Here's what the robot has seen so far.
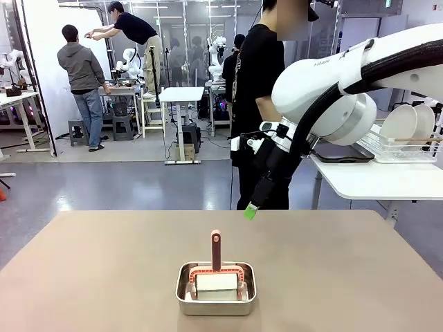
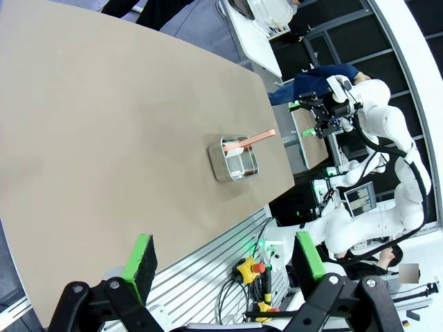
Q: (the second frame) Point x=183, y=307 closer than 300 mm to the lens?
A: No
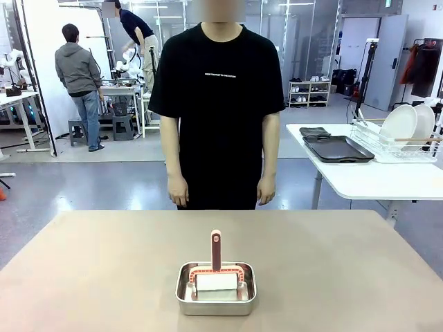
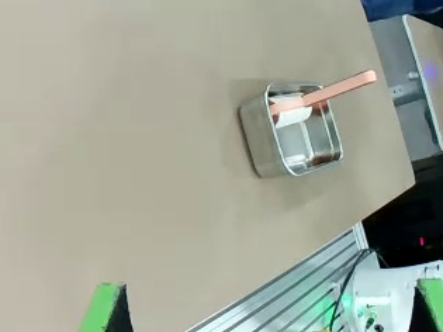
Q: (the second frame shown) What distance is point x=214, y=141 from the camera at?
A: 729 mm
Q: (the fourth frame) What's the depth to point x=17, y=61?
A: 441 mm
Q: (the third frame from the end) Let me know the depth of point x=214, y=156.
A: 669 mm
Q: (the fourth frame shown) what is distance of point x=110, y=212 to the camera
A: 486 mm
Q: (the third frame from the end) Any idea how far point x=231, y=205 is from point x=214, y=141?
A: 193 mm
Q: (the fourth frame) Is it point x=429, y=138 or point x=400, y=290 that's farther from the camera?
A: Point x=429, y=138
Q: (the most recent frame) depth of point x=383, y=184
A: 1016 mm
